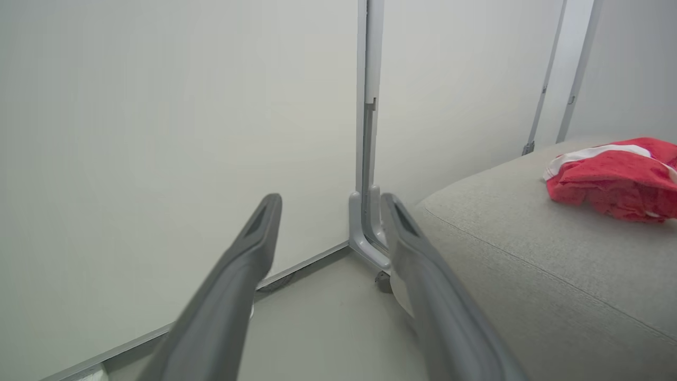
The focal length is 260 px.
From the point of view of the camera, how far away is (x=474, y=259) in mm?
388

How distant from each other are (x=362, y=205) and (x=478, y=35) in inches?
26.84

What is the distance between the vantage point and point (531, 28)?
1009 mm

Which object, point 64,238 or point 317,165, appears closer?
point 64,238

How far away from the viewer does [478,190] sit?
50.1cm

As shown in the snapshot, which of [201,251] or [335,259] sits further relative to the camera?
[335,259]

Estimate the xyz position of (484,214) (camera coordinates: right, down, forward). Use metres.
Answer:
(0.241, 0.055, 0.428)

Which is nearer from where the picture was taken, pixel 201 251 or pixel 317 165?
pixel 201 251

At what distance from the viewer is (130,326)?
51.6 centimetres

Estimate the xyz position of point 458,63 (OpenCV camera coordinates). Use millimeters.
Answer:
(385, -382, 832)

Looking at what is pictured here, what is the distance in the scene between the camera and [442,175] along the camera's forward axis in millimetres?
1003

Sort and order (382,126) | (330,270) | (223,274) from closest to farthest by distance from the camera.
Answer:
1. (223,274)
2. (382,126)
3. (330,270)

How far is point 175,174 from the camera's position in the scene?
480 mm

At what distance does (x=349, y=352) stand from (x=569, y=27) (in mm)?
1595

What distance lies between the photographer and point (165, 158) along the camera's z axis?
0.461 meters

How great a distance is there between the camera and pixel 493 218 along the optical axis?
0.415m

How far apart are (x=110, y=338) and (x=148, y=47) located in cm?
56.8

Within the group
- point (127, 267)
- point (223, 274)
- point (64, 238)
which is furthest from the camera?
point (127, 267)

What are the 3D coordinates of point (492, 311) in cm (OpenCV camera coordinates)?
(21.8, 18.7, 36.2)

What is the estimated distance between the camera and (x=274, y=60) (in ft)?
1.693

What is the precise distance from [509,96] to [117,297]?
1.436 meters

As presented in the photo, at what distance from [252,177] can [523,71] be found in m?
1.203

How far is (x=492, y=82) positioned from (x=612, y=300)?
3.016 ft
